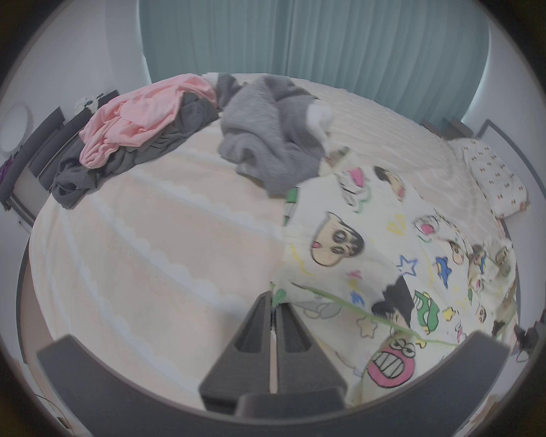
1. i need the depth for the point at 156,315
About 90 millimeters.
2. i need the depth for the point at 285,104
About 166 millimeters.
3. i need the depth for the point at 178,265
About 118 millimeters.
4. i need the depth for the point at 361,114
About 406 millimeters.
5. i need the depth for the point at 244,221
About 148 millimeters.
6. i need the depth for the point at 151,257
About 118 millimeters.
